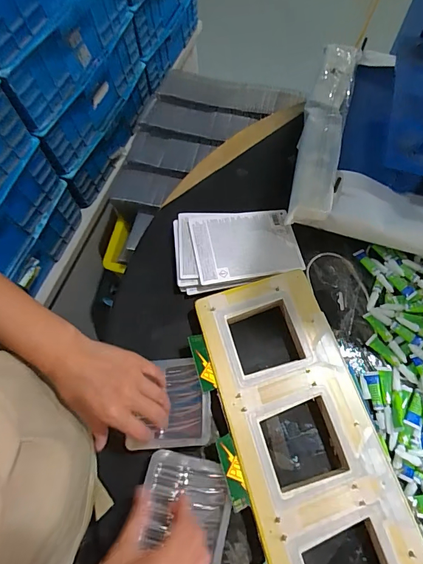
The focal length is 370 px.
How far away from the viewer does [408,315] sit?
1.689 ft

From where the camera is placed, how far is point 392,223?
50.5 cm

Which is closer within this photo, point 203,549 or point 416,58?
point 203,549

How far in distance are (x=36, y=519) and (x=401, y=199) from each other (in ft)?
1.86

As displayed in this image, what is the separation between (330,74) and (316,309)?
438 millimetres

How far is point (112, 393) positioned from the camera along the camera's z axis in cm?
40.6

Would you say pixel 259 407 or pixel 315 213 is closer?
pixel 259 407

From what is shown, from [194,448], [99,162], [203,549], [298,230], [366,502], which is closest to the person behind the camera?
[203,549]

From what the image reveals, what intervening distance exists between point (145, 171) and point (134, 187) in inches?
1.75

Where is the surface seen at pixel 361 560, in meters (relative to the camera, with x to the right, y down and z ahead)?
(0.179, 0.324, 0.452)

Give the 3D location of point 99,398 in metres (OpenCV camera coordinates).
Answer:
(-0.113, 0.117, 0.405)

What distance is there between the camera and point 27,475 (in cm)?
37.7

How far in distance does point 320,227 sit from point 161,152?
1.451 feet

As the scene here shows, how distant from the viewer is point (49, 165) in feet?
2.20

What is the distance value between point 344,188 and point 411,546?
44.2 cm

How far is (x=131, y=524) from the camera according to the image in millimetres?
380

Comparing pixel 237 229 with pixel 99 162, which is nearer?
pixel 237 229

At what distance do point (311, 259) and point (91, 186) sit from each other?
519 millimetres

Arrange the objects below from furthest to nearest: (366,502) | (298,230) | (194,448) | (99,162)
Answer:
(99,162) > (298,230) > (194,448) > (366,502)

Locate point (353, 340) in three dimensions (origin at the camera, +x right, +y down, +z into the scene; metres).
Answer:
(0.214, 0.084, 0.541)

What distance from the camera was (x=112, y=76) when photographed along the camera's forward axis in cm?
75.2

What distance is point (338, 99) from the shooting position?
57.1 centimetres

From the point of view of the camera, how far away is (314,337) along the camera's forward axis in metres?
0.49
